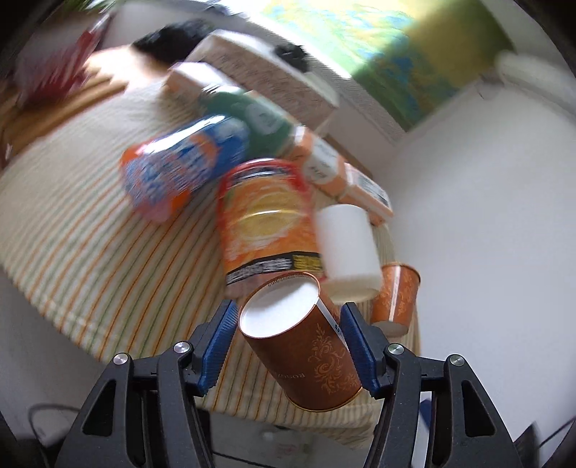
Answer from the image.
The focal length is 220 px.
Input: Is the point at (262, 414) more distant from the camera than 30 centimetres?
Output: no
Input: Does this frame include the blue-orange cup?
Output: yes
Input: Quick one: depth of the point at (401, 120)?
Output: 134.3 centimetres
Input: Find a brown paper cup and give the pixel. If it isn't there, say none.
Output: (306, 346)
